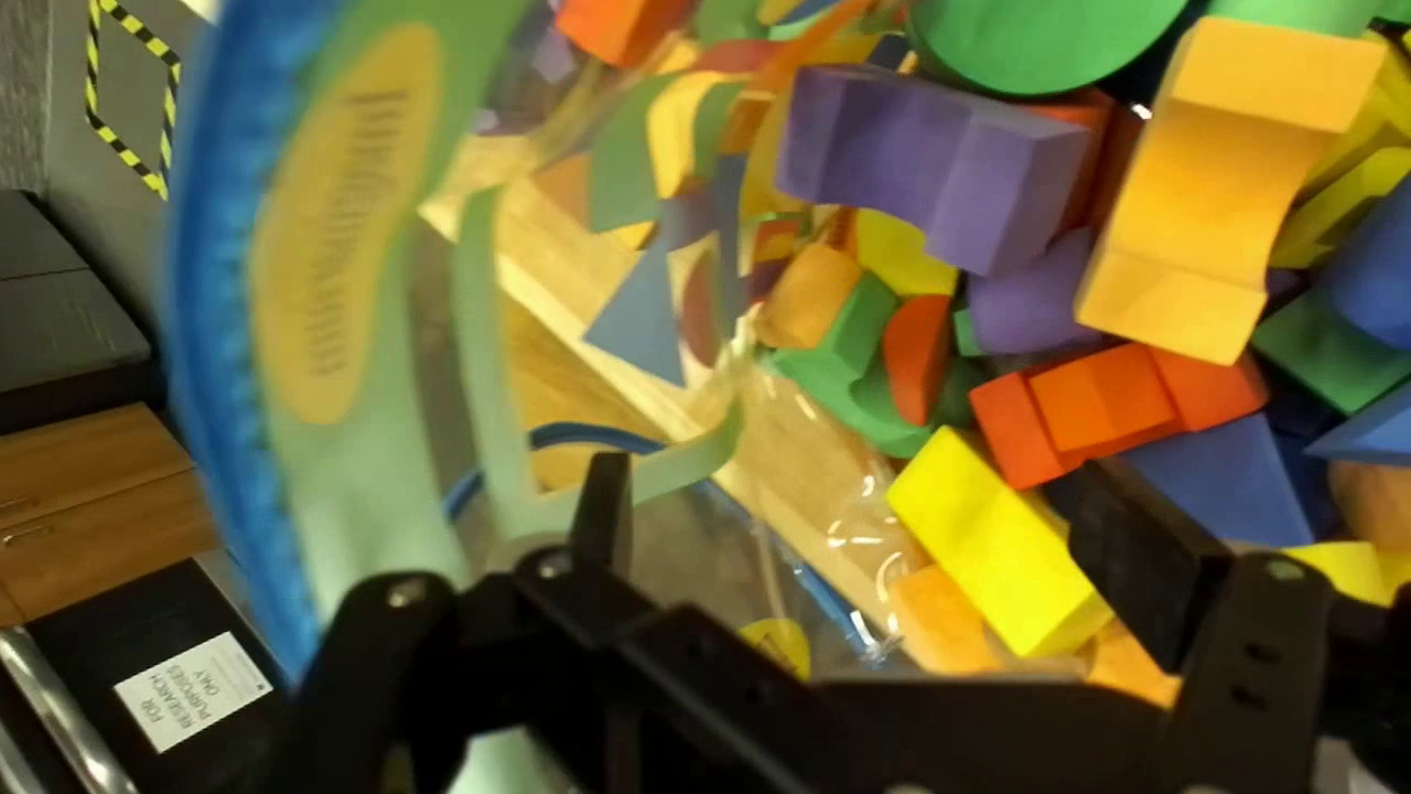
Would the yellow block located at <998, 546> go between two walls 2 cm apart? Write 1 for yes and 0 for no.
0
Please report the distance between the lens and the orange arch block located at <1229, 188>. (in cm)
I'd say 20.2 cm.
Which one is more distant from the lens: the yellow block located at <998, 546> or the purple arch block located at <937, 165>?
The yellow block lies farther out.
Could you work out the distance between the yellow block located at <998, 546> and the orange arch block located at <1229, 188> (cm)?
I'd say 12.9 cm.
